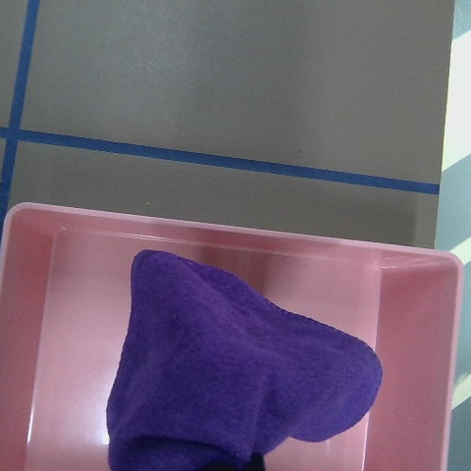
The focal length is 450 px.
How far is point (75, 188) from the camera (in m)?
0.411
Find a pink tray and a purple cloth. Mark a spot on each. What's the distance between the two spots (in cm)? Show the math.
Pink tray: at (32, 325), depth ≈ 37.4 cm
Purple cloth: at (237, 373), depth ≈ 16.4 cm
Offset across the image ≈ 15.3 cm
Depth offset = 37.4 - 16.4 = 21.0 cm
Distance = √(offset across the image² + depth offset²) = √(15.3² + 21.0²) = 26.0 cm
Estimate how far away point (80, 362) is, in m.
0.399
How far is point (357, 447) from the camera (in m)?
0.416
